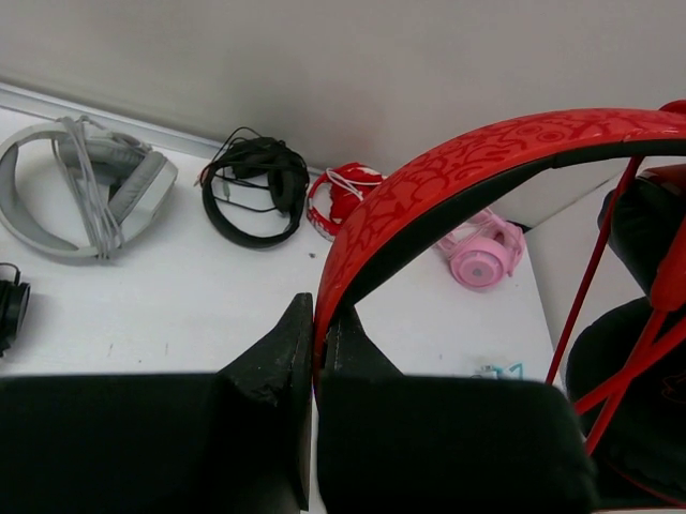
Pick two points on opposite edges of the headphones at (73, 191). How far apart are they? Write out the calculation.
Real span ≈ 16.9 cm
Endpoints: (43, 251), (105, 128)
Span in the image = sqrt((105 - 43)^2 + (251 - 128)^2) = 138 px
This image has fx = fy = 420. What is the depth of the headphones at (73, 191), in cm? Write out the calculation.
Distance = focal length * real span / span in the image = 420 * 16.9 / 138 = 51.4 cm
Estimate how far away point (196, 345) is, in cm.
55.7
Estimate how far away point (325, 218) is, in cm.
70.2
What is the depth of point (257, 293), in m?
0.63
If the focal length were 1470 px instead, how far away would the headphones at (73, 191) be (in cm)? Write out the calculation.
Distance = focal length * real span / span in the image = 1470 * 16.9 / 138 = 180.0 cm
